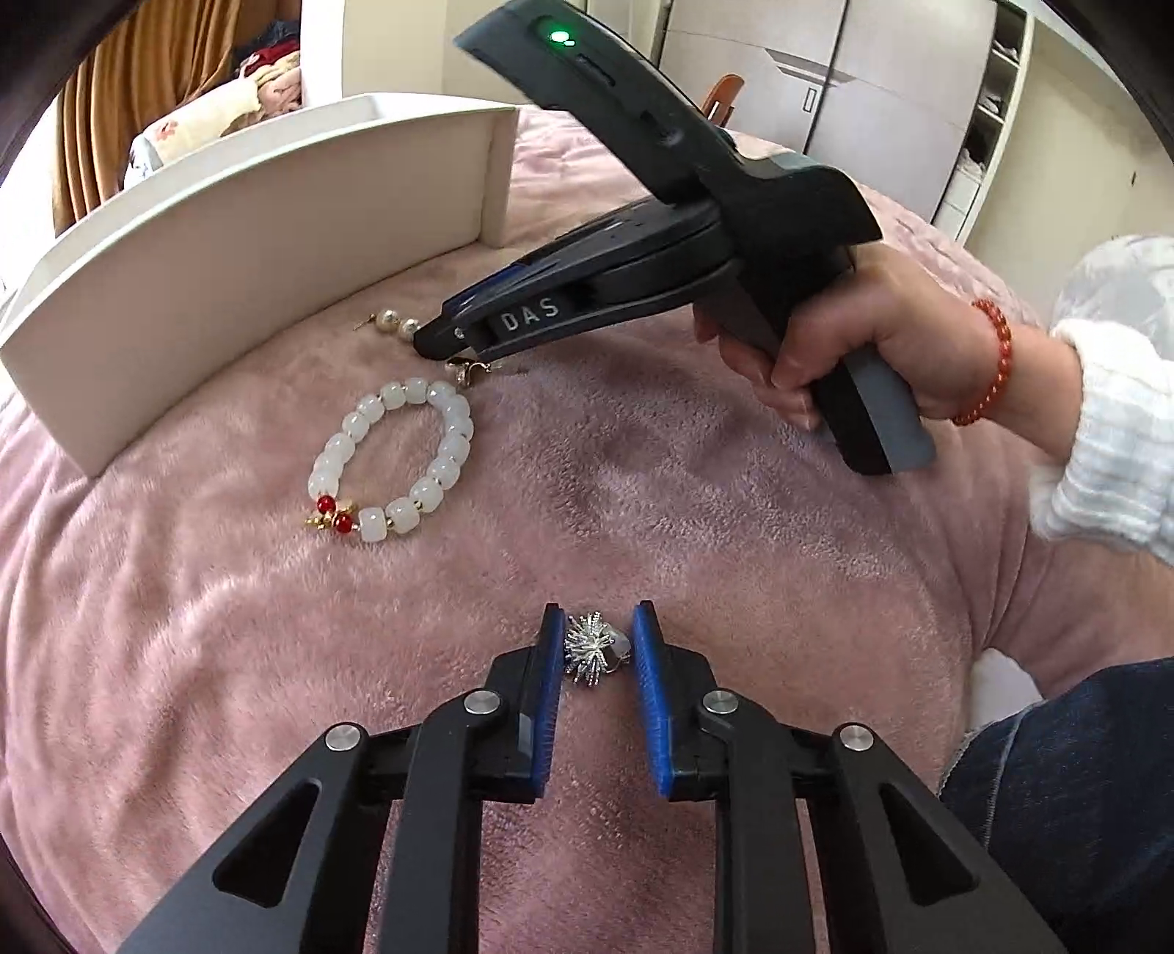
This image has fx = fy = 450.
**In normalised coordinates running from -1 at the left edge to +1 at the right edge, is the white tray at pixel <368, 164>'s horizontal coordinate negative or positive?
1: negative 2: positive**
1

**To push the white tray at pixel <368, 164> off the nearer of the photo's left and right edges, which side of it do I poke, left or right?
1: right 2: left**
1

